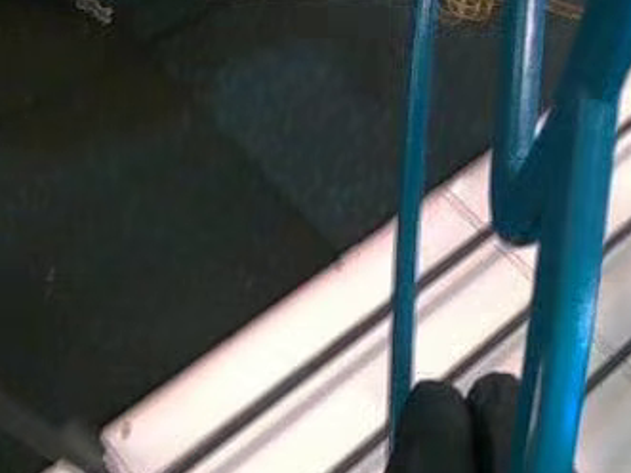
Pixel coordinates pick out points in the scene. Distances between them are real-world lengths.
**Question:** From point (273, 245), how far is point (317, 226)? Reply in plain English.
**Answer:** Estimated: 0.060 meters.

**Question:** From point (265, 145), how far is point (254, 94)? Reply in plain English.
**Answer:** Estimated: 0.081 meters.

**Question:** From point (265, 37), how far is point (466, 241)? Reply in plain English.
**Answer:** Estimated: 0.409 meters.

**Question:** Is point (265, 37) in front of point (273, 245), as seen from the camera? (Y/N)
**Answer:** N

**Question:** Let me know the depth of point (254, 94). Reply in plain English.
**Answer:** 1.077 meters or so.

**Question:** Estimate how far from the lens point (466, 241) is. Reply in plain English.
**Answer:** The camera is 0.967 meters from point (466, 241).

